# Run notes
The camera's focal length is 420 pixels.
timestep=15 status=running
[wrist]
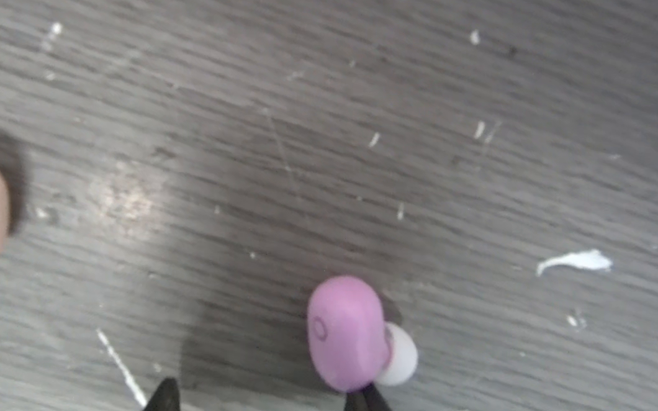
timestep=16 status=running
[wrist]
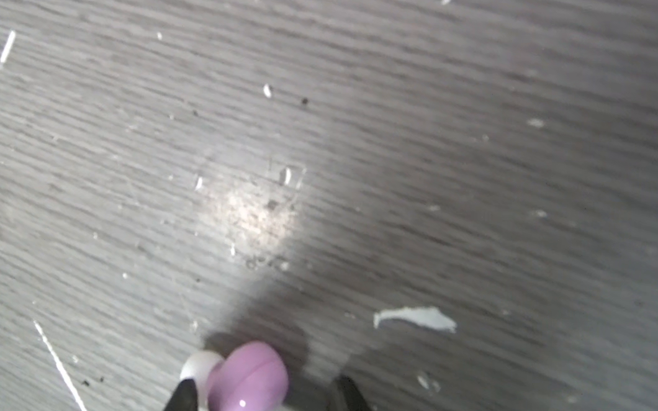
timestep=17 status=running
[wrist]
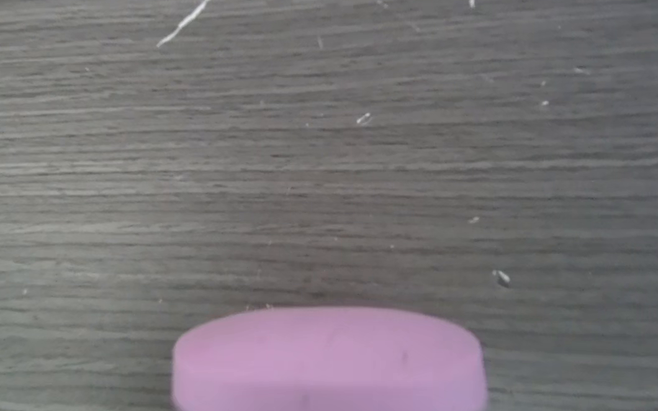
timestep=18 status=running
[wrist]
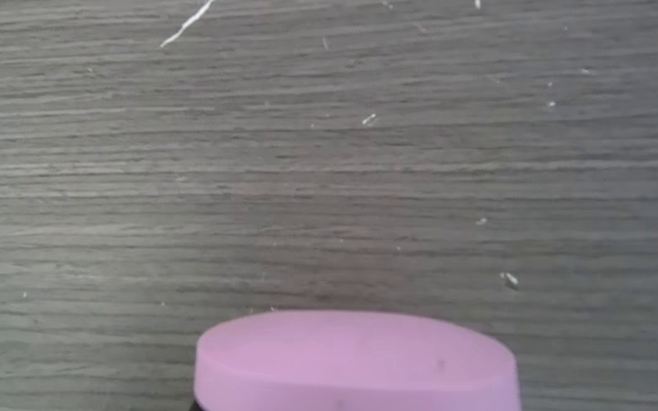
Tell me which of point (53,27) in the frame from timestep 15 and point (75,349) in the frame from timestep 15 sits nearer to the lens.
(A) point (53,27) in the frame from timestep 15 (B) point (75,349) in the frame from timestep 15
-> (A)
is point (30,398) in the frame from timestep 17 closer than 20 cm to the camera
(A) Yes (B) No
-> (A)
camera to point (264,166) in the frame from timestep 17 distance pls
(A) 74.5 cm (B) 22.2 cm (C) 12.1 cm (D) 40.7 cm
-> (C)
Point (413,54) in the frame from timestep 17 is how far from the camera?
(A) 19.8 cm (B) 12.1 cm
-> (B)
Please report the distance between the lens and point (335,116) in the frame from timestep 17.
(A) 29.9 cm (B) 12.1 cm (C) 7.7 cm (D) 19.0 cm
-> (B)
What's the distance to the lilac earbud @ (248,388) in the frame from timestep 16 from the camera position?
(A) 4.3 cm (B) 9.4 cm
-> (B)
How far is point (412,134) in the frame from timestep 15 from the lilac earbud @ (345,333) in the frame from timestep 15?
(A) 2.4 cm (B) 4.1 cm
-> (B)
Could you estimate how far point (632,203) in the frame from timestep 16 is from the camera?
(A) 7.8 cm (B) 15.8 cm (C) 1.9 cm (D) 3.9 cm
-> (A)
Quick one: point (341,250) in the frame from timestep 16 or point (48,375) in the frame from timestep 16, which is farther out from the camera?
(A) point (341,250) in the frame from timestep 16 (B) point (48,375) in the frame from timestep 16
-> (B)
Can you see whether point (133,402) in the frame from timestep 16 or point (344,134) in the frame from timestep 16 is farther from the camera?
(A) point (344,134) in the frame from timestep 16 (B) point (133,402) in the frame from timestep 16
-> (B)
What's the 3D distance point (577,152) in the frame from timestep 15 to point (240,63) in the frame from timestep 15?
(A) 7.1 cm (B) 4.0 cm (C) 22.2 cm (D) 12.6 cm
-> (A)
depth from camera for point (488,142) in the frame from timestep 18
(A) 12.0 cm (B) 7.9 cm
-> (A)
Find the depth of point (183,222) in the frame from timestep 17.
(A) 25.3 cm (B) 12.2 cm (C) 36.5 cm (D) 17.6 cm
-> (B)
